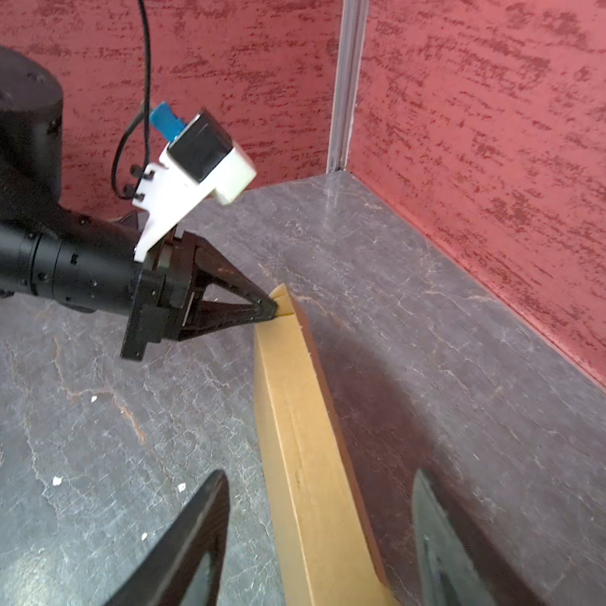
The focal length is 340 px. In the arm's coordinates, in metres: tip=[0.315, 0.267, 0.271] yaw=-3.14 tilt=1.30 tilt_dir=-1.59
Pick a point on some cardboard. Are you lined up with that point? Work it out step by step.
Cardboard: at (331, 564)
Spot straight below the gripper: (296, 582)
Gap right in the image ≈ 0.017 m
Gap up in the image ≈ 0.006 m
Image right, in the arm's axes = (cos(yaw), sin(yaw)) = (cos(-3.14), sin(-3.14)) = (-1.000, -0.002)
Image up, in the arm's axes = (-sin(yaw), cos(yaw)) = (0.002, -1.000)
Move = gap right × image right + gap up × image up = 0.017 × (-1.000, -0.002) + 0.006 × (0.002, -1.000) = (-0.017, -0.006) m
Goal = tip + move = (0.315, 0.267) + (-0.017, -0.006) = (0.298, 0.261) m
Distance to move = √((-0.017)² + (-0.006)²) = 0.018 m
Lined up (within 0.02 m)? 0.018 < 0.02, so yes
